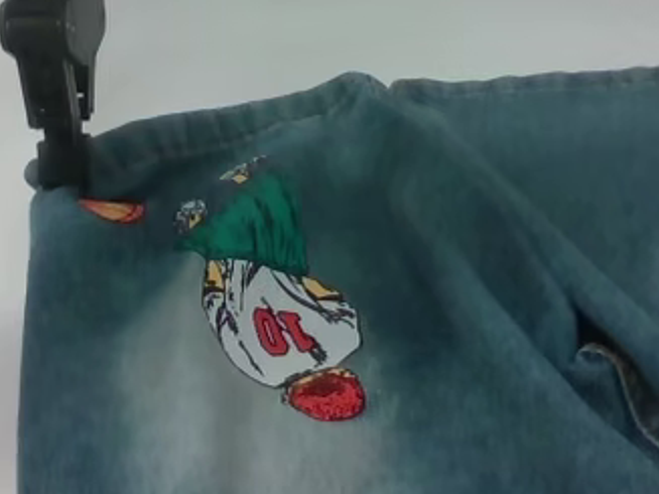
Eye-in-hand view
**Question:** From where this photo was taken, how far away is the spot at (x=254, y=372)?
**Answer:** 16 inches

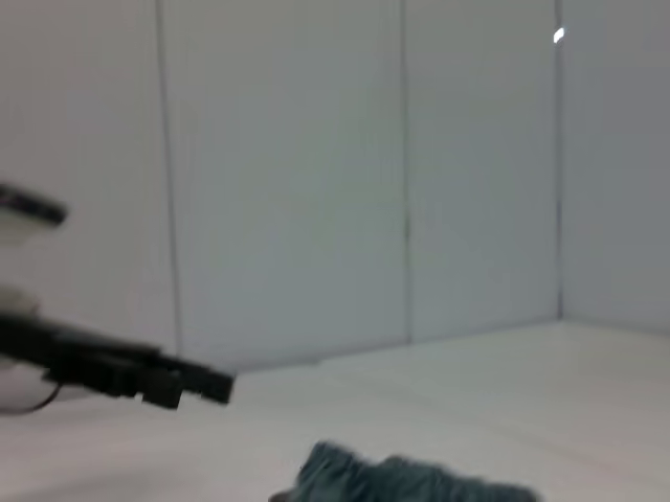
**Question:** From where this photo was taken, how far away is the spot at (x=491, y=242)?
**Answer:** 45 inches

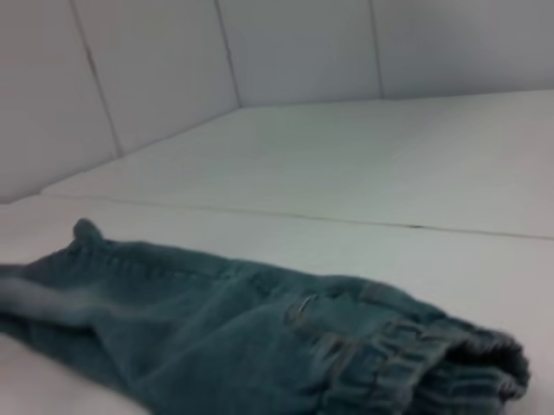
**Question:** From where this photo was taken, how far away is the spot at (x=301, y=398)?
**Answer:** 10 inches

